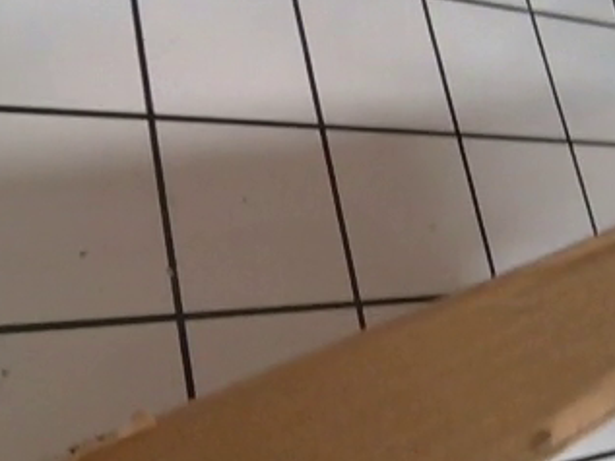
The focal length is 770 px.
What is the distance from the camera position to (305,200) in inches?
15.89

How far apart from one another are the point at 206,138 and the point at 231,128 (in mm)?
16

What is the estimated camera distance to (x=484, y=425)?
0.179 m

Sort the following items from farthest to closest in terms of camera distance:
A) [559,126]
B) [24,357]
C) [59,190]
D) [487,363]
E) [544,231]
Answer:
[559,126] → [544,231] → [59,190] → [24,357] → [487,363]

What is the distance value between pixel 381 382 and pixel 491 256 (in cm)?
29.5

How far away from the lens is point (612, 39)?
0.603 m

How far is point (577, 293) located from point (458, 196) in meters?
0.241

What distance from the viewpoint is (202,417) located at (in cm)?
16.1

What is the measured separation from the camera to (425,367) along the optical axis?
0.188 m

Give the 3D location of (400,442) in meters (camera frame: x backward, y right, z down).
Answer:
(-0.170, 0.020, 0.047)

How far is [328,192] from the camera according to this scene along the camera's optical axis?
41.3cm

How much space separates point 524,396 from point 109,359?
0.628 ft

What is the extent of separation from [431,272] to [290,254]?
90mm

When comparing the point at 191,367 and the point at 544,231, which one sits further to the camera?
the point at 544,231

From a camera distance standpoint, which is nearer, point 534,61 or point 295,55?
point 295,55

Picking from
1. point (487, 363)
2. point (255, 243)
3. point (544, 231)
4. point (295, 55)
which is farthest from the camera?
point (544, 231)

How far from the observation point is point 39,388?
0.303 meters

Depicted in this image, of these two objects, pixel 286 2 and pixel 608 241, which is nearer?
pixel 608 241

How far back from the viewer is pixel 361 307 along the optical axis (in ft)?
1.313

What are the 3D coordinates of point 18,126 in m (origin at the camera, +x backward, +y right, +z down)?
(-0.334, -0.129, -0.046)

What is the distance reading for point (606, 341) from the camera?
0.696 feet

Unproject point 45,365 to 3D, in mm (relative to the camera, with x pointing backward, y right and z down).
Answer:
(-307, -108, 56)

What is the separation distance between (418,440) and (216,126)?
0.250 metres
